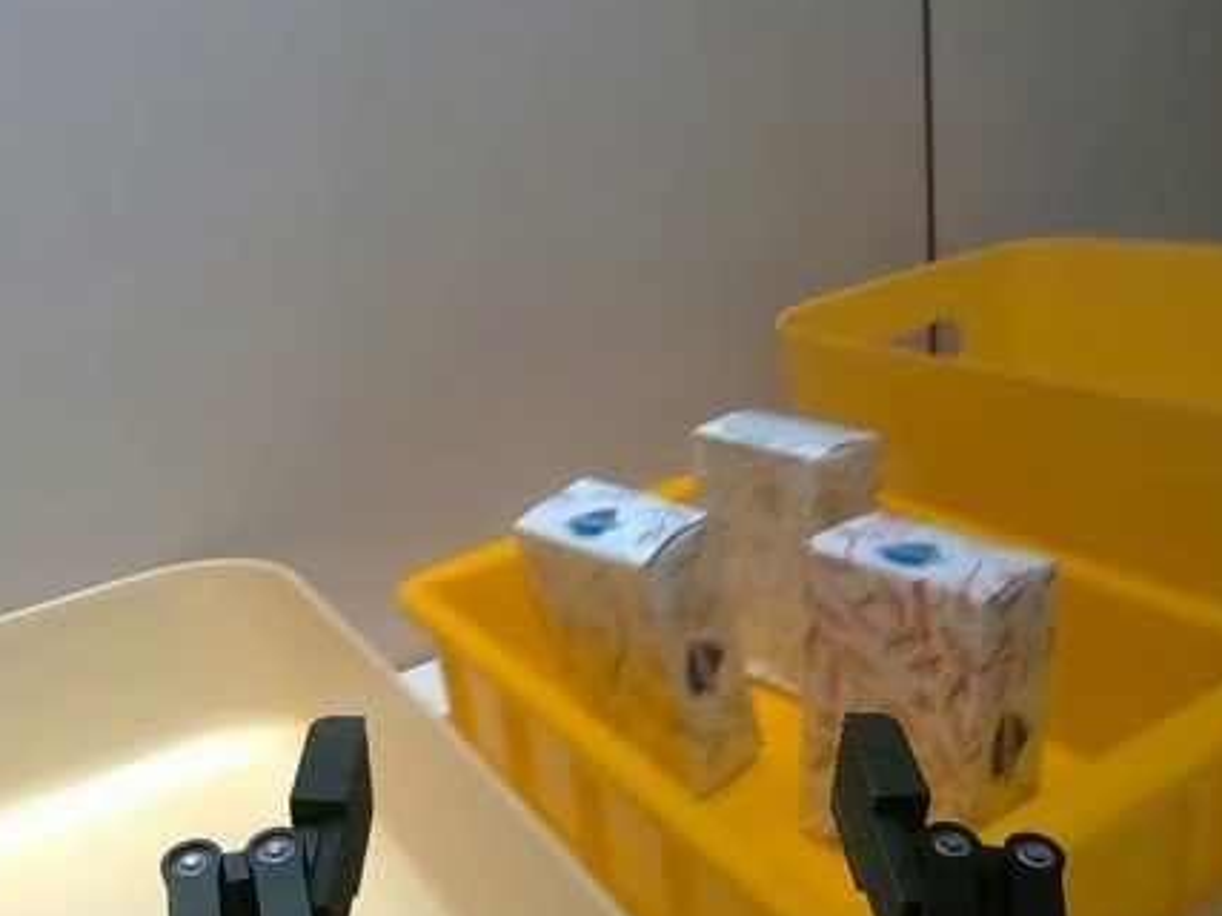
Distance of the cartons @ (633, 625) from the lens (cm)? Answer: Roughly 35.2 centimeters.
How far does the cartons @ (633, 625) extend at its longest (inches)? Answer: around 4.4 inches
